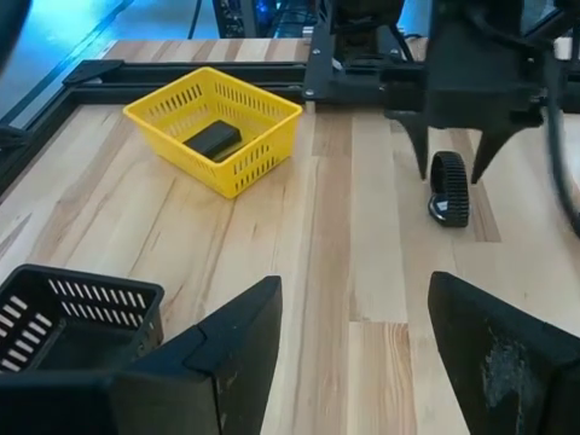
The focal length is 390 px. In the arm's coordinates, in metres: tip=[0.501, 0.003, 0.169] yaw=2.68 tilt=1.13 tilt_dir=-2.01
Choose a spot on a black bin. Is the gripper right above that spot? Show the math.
Black bin: at (64, 319)
Spot straight below the gripper: below the image
Gap right in the image ≈ -0.215 m
Gap up in the image ≈ 0.092 m
Image right, in the arm's axes = (cos(yaw), sin(yaw)) = (cos(2.68), sin(2.68)) = (-0.895, 0.445)
Image up, in the arm's axes = (-sin(yaw), cos(yaw)) = (-0.445, -0.895)
Move = gap right × image right + gap up × image up = -0.215 × (-0.895, 0.445) + 0.092 × (-0.445, -0.895) = (0.151, -0.178) m
Target = tip + move = (0.501, 0.003) + (0.151, -0.178) = (0.652, -0.175) m
Distance to move = √(0.151² + (-0.178)²) = 0.233 m
Lined up (within 0.02 m)? 0.233 ≥ 0.02, so no
